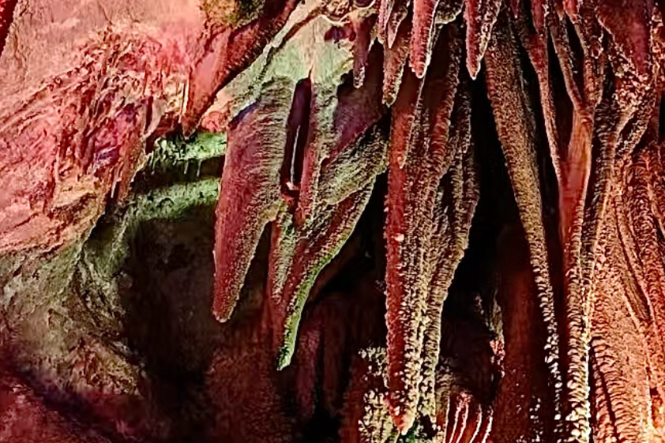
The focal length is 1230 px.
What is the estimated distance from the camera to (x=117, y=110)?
558 centimetres

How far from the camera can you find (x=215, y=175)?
6.60 metres

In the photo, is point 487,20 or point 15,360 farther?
point 15,360

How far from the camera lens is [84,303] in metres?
6.45

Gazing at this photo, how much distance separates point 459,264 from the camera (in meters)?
6.60

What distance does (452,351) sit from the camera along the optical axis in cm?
644

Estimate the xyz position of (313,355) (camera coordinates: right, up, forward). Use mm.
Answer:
(-101, -717, 6600)

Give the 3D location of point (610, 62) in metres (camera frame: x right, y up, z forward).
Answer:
(1.24, 0.71, 5.42)

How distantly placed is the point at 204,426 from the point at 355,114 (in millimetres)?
1980

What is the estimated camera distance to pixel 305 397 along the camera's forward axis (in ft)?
21.4

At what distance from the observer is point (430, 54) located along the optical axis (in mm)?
5203

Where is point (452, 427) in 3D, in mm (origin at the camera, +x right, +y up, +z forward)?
(619, -1055, 6304)

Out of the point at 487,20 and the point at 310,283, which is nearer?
the point at 487,20

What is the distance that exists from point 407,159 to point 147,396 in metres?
2.06

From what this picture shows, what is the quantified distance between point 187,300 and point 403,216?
2067mm

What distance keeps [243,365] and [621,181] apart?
2.18 metres

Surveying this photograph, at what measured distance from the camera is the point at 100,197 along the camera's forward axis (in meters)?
5.92

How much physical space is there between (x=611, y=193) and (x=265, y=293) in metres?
1.93

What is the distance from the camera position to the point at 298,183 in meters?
5.67

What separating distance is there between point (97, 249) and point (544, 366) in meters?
2.50
